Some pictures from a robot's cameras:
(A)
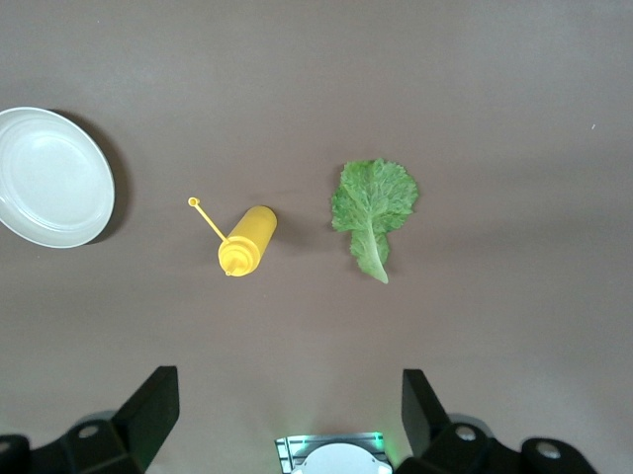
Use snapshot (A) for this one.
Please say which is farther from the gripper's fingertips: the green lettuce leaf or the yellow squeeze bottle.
The green lettuce leaf
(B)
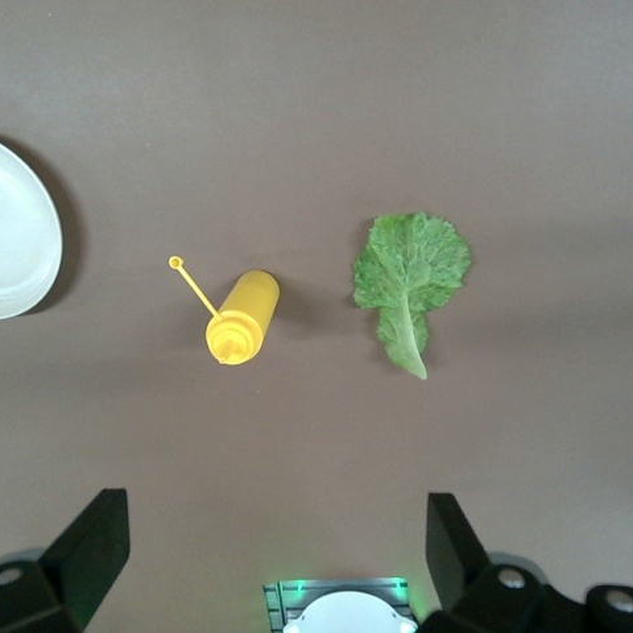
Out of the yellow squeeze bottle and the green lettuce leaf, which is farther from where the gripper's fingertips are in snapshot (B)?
The green lettuce leaf
